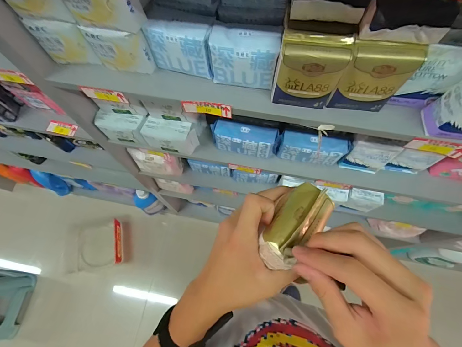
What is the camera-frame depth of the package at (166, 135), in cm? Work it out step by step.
Opposite edges: (140, 130), (199, 142)
Real size parallel to the image plane ≈ 15.7 cm
Size in the image = √((199 - 140)² + (142 - 130)²) = 60 px
Focal length ≈ 240 px
Distance from the camera = focal length · real size / size in the image = 240 · 15.7 / 60 = 62.8 cm
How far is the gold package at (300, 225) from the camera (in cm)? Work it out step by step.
Opposite edges: (314, 185), (269, 269)
Real size parallel to the image plane ≈ 10.1 cm
Size in the image = √((314 - 269)² + (269 - 185)²) = 95 px
Distance from the camera = focal length · real size / size in the image = 240 · 10.1 / 95 = 25.5 cm
